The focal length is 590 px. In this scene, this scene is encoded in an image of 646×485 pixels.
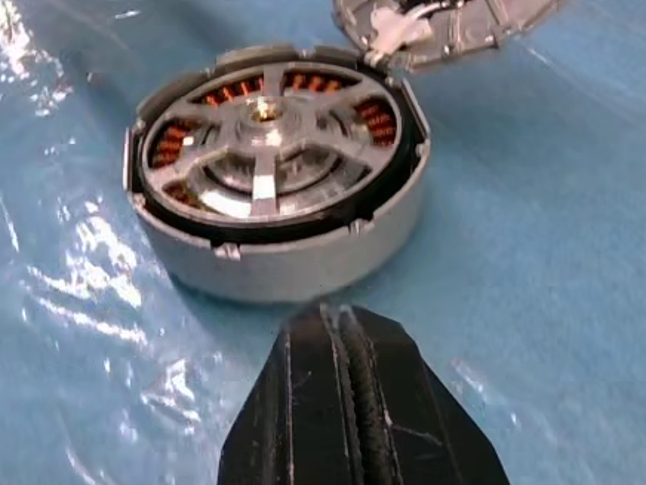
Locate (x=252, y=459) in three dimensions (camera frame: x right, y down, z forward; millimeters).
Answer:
(-8, 24, 65)

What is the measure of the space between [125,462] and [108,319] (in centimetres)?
4.7

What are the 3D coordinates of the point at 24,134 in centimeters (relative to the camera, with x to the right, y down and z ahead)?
(-12.8, -4.6, 24.0)

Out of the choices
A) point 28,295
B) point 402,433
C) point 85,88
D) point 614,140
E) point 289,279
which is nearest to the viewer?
point 402,433

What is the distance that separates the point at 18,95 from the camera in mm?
257

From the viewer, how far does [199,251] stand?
0.520ft

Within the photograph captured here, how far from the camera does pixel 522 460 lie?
0.15 m

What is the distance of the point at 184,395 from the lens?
0.17m

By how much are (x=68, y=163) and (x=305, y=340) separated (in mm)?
182

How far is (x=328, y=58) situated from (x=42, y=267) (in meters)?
0.12

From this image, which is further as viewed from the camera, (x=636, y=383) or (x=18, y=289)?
(x=18, y=289)

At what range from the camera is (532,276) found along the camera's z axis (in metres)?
0.19

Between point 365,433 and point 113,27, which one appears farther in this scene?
point 113,27

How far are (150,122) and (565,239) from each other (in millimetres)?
139

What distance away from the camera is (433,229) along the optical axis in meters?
0.20

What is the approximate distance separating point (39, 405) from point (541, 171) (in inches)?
7.21

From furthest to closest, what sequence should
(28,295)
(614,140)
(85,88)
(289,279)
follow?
(85,88) > (614,140) > (28,295) > (289,279)

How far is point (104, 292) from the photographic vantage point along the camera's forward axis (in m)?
0.19

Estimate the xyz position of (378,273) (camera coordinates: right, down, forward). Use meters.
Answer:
(0.017, 0.010, 0.189)

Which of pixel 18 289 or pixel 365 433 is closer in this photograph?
pixel 365 433

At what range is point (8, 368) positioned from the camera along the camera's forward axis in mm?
173

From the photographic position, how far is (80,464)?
0.506ft

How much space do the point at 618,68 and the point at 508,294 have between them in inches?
4.88
